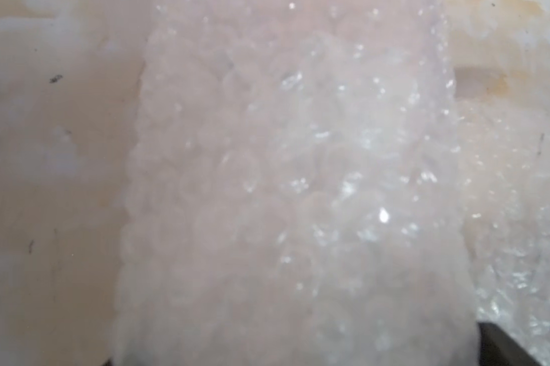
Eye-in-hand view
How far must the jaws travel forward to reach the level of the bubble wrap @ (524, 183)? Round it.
The forward offset of the bubble wrap @ (524, 183) from the gripper's fingertips along the tool axis is 0.09 meters.
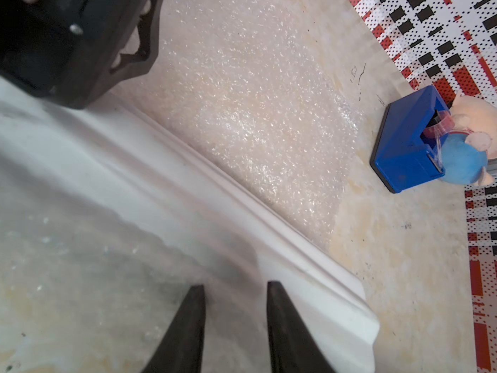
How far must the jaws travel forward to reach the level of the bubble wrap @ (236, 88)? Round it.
The forward offset of the bubble wrap @ (236, 88) from the gripper's fingertips along the tool axis is 0.19 meters.
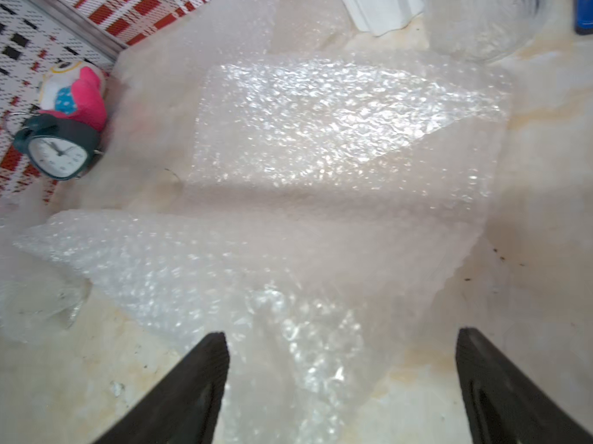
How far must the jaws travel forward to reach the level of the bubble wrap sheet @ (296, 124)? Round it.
The forward offset of the bubble wrap sheet @ (296, 124) from the gripper's fingertips along the tool axis is 0.19 meters.
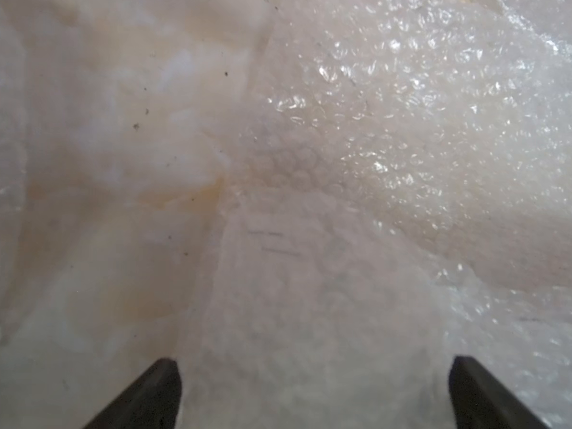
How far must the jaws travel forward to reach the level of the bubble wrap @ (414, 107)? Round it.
The forward offset of the bubble wrap @ (414, 107) from the gripper's fingertips along the tool axis is 0.12 meters.
